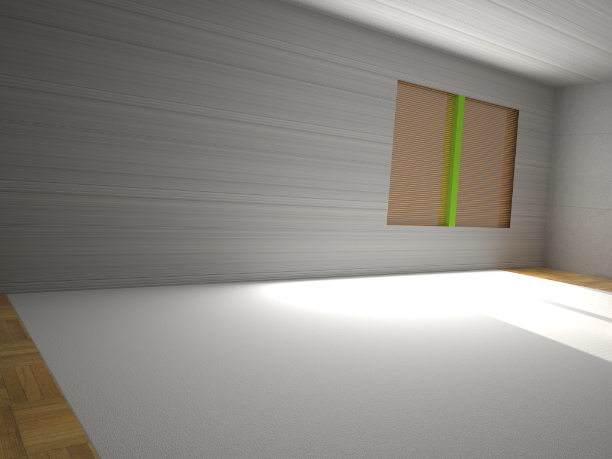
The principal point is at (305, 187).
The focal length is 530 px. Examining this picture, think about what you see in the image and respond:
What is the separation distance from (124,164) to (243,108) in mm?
1410

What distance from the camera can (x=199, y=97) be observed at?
17.6 feet

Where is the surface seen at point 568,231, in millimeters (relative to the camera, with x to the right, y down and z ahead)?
(4446, 751, 8943)

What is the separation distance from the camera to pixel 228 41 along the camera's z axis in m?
5.53

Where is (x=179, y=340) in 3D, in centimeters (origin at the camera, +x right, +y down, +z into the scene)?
(-85, 103, 355)

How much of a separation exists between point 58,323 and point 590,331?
14.5 ft

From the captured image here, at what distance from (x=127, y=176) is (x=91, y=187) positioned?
1.12 ft

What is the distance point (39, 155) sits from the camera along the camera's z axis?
4549 mm

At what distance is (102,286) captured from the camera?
491cm

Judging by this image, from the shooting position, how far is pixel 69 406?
245 cm

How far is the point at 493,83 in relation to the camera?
26.9ft

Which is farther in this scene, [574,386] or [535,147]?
[535,147]

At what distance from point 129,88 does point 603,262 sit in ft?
25.0

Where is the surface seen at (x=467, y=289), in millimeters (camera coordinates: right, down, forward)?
(1946, 1236, 6381)

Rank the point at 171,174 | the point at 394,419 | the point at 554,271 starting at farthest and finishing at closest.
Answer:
the point at 554,271, the point at 171,174, the point at 394,419

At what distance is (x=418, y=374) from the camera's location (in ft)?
10.7

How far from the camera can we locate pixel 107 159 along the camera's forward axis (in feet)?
16.0

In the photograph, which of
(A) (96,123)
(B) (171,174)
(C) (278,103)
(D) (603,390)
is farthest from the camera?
(C) (278,103)

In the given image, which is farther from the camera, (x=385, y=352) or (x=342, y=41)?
(x=342, y=41)

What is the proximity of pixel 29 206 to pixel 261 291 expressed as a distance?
89.5 inches

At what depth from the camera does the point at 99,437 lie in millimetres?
2194

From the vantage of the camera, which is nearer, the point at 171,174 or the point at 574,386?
the point at 574,386

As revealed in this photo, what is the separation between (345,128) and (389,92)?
0.90 m
